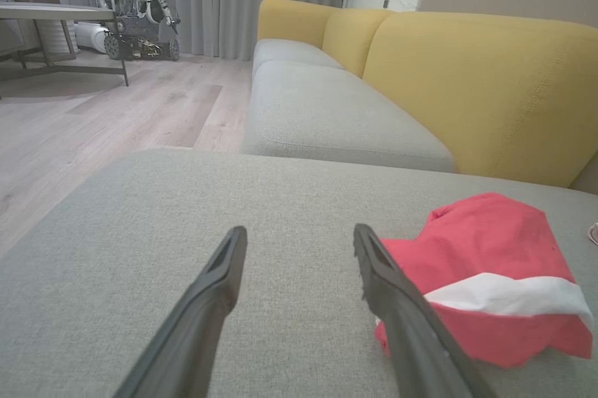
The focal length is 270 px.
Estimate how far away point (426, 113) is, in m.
0.932
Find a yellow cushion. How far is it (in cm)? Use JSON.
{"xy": [353, 24], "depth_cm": 173.6}
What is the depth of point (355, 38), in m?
1.684
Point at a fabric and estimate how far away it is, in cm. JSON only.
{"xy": [321, 116], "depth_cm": 72.7}
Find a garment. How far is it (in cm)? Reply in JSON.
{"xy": [484, 265], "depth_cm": 21.0}
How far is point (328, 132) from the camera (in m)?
0.676
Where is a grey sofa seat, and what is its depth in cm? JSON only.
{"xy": [49, 330], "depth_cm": 20.1}
